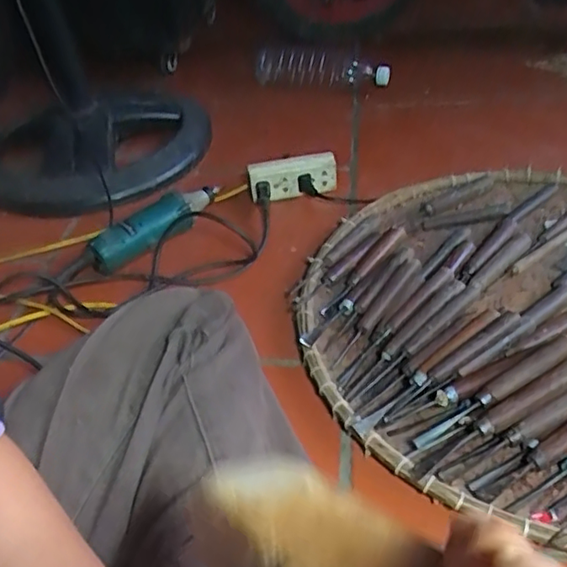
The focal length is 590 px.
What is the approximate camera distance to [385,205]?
0.818m

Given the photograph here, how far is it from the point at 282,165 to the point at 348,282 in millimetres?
253

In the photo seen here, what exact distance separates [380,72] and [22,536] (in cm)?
103.8

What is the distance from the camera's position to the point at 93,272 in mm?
790

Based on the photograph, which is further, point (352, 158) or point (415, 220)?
point (352, 158)

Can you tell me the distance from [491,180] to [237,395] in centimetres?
53.9

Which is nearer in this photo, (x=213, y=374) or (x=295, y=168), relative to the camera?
(x=213, y=374)

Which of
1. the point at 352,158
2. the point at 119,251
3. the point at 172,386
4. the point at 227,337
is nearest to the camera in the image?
the point at 172,386

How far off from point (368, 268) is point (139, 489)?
413mm

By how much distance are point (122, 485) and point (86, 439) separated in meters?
0.042

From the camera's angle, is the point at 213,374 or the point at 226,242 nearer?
the point at 213,374

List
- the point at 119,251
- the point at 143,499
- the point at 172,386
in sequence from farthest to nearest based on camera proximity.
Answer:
the point at 119,251, the point at 172,386, the point at 143,499

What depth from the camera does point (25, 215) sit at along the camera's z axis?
3.099 feet

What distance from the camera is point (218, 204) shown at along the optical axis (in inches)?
34.99

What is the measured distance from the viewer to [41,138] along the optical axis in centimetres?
99.0

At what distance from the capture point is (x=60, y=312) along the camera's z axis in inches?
28.18

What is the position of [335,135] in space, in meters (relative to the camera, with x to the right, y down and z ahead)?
(0.101, -0.288, 1.160)

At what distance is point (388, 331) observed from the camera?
24.91 inches

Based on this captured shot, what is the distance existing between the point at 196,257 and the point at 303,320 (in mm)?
282

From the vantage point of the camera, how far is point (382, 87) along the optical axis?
1.116 m

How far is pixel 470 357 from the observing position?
562 millimetres

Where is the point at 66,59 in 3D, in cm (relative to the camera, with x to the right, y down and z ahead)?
(-34.1, -35.3, 93.8)

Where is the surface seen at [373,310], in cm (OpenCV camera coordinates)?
(9.9, 3.0, 65.3)
